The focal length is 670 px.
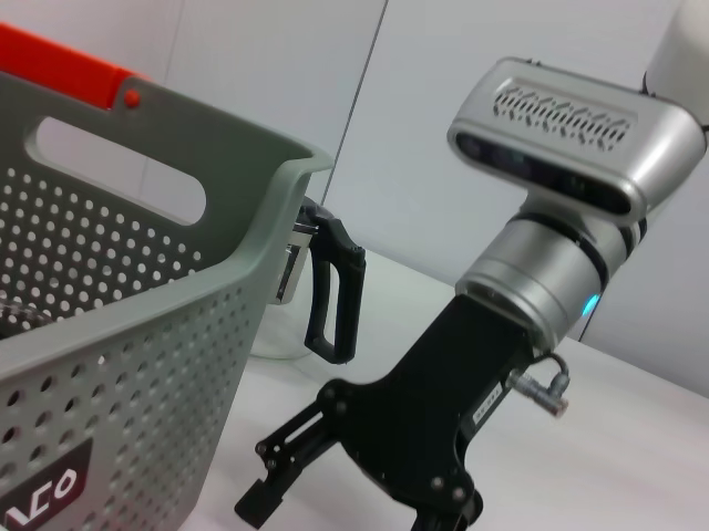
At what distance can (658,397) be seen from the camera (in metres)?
0.749

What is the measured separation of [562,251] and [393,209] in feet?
1.954

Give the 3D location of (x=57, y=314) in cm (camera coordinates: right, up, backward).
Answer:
(-16.3, -2.5, -38.3)

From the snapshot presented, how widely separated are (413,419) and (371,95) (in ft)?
2.191

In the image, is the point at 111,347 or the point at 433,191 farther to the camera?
the point at 433,191

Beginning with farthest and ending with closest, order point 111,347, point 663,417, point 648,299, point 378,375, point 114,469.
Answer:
point 648,299
point 663,417
point 378,375
point 114,469
point 111,347

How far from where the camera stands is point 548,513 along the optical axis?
0.455 metres

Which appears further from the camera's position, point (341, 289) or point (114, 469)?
point (341, 289)

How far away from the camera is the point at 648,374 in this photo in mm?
815

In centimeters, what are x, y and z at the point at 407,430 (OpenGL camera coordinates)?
(2.6, -7.1, -29.9)

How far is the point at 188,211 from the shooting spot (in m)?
0.673

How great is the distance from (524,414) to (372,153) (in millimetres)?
447

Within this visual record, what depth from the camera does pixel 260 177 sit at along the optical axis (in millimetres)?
326

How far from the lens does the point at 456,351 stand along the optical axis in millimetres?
318

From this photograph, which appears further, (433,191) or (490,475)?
(433,191)

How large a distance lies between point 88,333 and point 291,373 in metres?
0.369

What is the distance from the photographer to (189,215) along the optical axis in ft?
2.219

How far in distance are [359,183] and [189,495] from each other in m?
0.664

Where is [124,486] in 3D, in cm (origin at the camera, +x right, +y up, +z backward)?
(-7.5, -7.3, -22.9)

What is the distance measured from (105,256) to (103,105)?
3.12 inches

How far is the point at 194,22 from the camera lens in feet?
1.994

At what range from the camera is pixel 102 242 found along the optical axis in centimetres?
36.6

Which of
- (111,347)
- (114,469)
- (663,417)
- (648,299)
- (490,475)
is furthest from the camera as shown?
(648,299)
